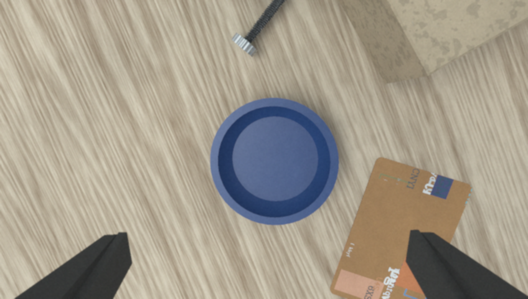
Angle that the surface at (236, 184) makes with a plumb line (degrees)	37
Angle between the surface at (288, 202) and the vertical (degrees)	37
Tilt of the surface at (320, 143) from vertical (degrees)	31
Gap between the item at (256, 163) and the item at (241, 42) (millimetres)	24
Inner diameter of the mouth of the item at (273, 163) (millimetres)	60
